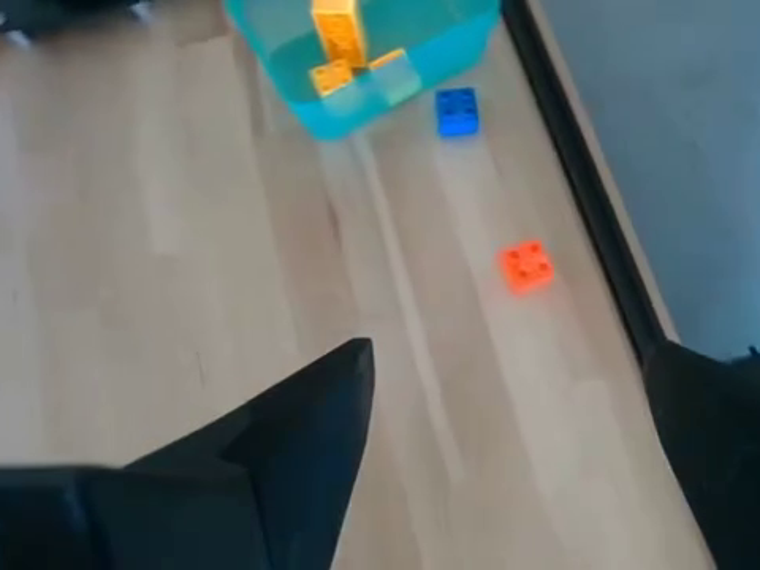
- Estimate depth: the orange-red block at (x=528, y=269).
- 38.2cm
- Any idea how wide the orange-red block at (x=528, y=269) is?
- 3.6cm
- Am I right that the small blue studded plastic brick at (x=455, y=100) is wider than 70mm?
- no
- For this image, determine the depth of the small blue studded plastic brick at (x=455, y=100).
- 41.9cm
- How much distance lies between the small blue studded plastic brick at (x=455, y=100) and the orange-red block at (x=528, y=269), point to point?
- 15.4cm
